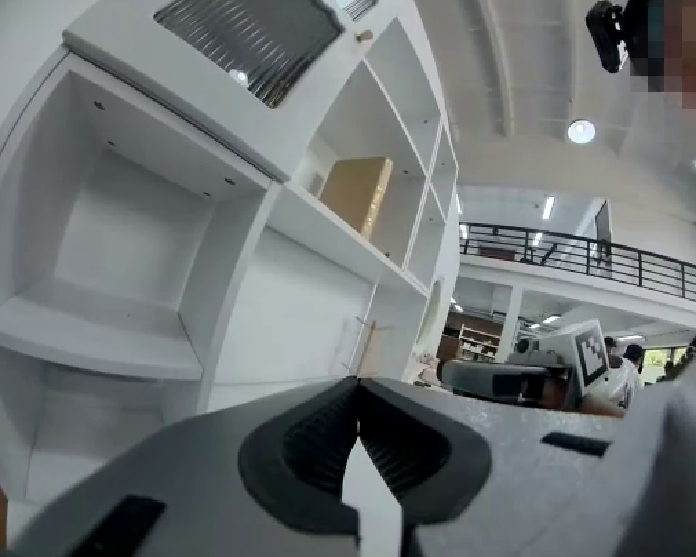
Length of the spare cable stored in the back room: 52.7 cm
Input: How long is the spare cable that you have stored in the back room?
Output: The spare cable is 52.7 cm long.
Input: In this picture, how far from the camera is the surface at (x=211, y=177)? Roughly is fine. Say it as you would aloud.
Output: nine inches
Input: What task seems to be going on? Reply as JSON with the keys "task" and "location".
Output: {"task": "working at a shelving unit, possibly placing or picking items", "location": "white shelves"}
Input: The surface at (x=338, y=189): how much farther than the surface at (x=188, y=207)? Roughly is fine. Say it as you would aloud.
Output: six inches
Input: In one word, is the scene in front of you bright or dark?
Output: Bright
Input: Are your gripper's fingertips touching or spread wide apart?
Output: The tips of my gripper's fingers are touching or nearly touching.
